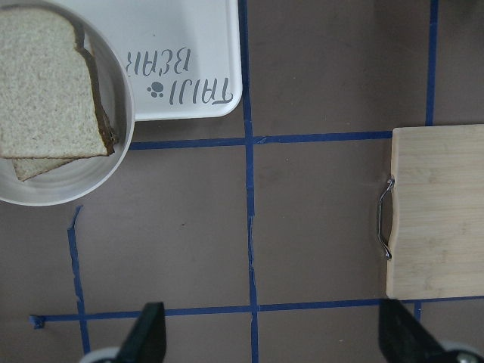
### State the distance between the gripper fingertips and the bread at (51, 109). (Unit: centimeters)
approximately 23.9 centimetres

